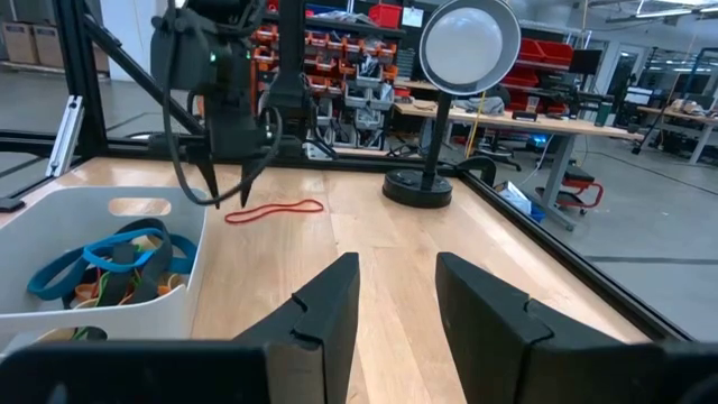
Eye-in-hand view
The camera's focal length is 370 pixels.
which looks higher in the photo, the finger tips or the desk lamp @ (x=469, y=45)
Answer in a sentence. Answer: The desk lamp @ (x=469, y=45) is higher in the photo.
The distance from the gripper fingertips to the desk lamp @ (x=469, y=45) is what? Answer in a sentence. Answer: The Euclidean distance from the gripper fingertips to the desk lamp @ (x=469, y=45) is 0.431 m.
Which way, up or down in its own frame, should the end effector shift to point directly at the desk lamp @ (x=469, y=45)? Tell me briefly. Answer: You'd move up.
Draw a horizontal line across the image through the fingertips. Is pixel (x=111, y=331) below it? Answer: Yes.
